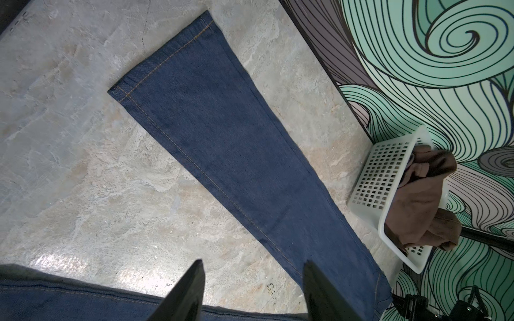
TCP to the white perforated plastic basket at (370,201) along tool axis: 26.0 cm.
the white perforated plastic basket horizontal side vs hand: Right.
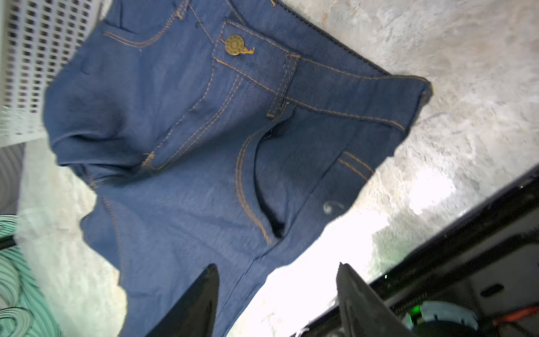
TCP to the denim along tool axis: 17.9 cm.
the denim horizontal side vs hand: Left.
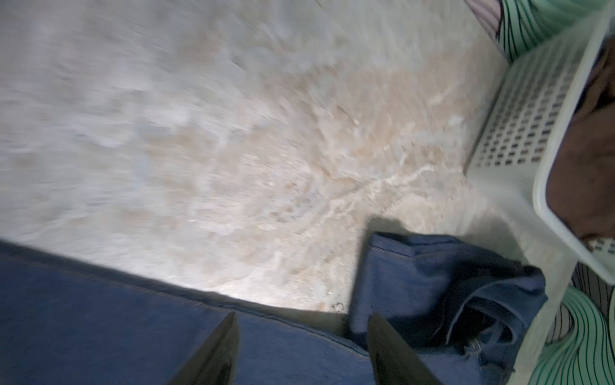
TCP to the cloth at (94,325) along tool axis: 5.7 cm.
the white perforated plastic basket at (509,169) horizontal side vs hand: Right.
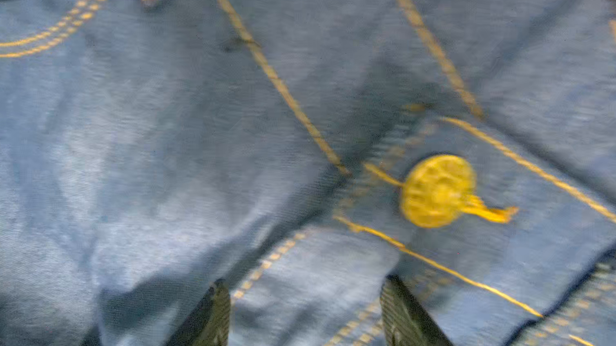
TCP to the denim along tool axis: 3.2 cm.
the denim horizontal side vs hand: Left.
